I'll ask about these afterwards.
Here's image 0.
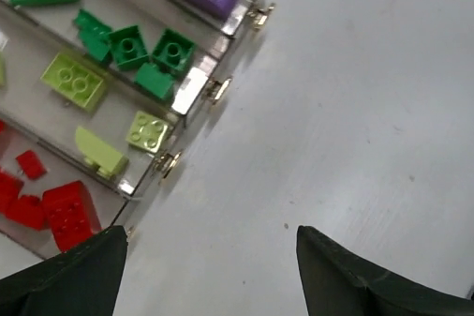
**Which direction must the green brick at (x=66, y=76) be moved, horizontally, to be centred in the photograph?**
right

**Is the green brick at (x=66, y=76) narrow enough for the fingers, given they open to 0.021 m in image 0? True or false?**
False

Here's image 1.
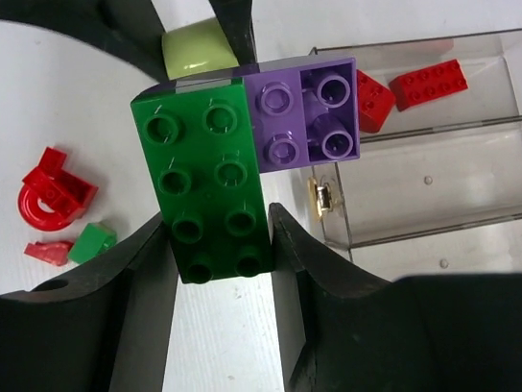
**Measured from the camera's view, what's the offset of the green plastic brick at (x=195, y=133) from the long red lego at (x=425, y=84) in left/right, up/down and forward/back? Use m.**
left 0.187 / down 0.066 / back 0.248

